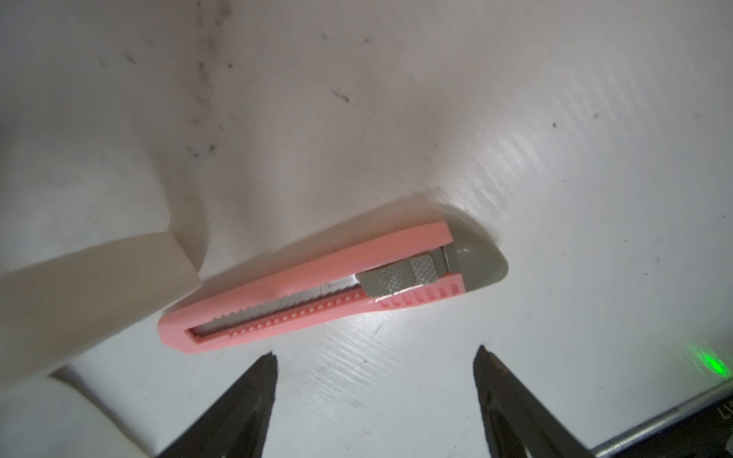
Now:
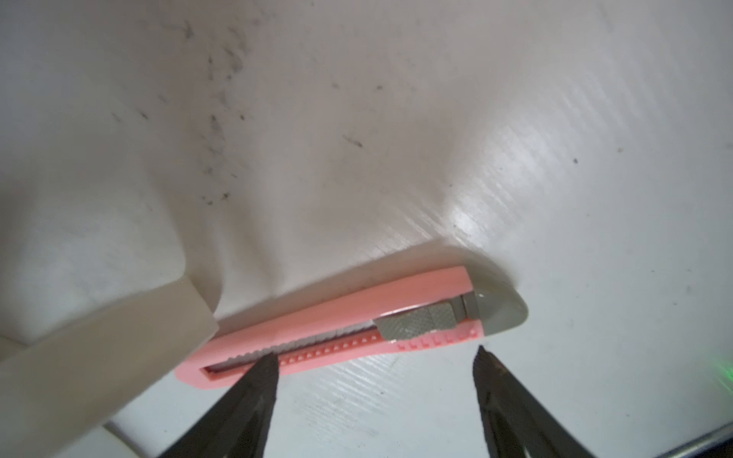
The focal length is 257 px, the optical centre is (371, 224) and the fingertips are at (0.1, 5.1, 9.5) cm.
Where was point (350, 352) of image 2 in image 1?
[334, 311]
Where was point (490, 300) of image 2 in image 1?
[471, 255]
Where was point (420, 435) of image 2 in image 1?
[402, 405]
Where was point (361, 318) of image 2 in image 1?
[345, 274]
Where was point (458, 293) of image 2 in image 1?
[439, 245]
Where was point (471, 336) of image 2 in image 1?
[452, 293]
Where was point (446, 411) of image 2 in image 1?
[429, 379]
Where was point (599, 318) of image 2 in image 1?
[575, 283]
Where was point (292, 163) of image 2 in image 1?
[279, 116]
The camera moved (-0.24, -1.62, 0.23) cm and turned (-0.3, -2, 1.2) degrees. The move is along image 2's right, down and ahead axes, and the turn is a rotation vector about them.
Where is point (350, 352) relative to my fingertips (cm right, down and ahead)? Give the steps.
Match in image 1: (334, 311)
Lens distortion: small
With the camera's turn undone = (334, 311) rotated by (0.3, 2, -1.2) degrees = (345, 310)
Shift in y = 310 - 352 = -42 px
Pixels from centre = 310 - 224 = 86 px
Depth = (focal length * move down - pixels from centre * move ahead) / shift = (257 * (-1.62) - 86 * 0.23) / (-42) = (-416.34 - 19.78) / (-42) = -436.12 / (-42) = 10.4 cm
Right of the camera ~ -0.8 cm
Down from the camera ~ 4.8 cm
From the fingertips = (right, down, depth) - fingertips = (-0.8, 4.8, 10.4) - (0.1, 5.1, 9.5) = (-0.9, -0.3, 0.9) cm
Would the fingertips close on that exact spot? maybe
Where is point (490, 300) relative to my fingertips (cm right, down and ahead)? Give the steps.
Match in image 1: (471, 255)
Lens distortion: small
With the camera's turn undone = (471, 255) rotated by (0.3, 2, -1.2) degrees = (482, 252)
Shift in y = 252 - 300 = -48 px
Pixels from centre = 252 - 224 = 28 px
Depth = (focal length * move down - pixels from centre * move ahead) / shift = (257 * (-1.62) - 28 * 0.23) / (-48) = (-416.34 - 6.44) / (-48) = -422.78 / (-48) = 8.8 cm
Right of the camera ~ 4.1 cm
Down from the camera ~ 2.4 cm
From the fingertips = (right, down, depth) - fingertips = (4.1, 2.4, 8.8) - (0.1, 5.1, 9.5) = (4.0, -2.7, -0.7) cm
Would the fingertips close on that exact spot? no
